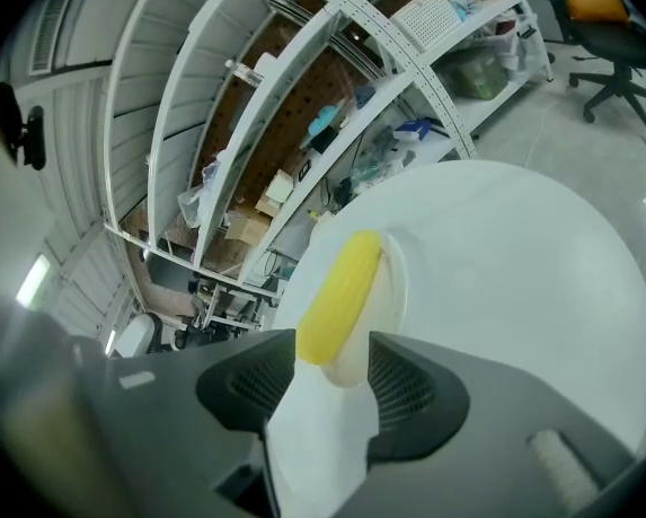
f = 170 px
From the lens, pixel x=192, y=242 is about 192.5 cm away.
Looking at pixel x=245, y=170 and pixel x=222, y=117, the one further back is pixel x=245, y=170.
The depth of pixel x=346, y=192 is 119.8 cm.
